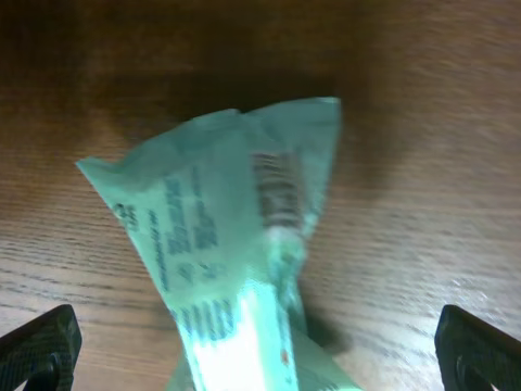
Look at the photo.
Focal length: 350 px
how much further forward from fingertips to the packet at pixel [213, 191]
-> 2.0 cm
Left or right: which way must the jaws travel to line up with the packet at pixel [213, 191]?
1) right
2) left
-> 2
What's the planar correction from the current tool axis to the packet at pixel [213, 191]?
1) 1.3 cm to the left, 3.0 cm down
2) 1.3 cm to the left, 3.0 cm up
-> 2
